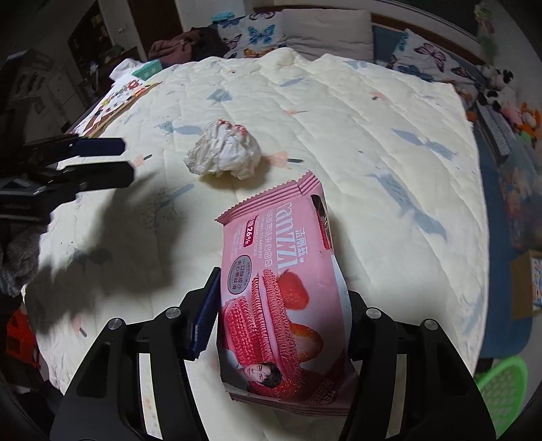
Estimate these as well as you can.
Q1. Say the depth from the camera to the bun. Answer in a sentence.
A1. I can't answer that: there isn't a bun in the photo.

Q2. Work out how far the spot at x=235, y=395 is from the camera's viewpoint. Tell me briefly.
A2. It's about 65 millimeters away.

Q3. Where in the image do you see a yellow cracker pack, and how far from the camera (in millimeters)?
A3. No yellow cracker pack in view, so I can't say.

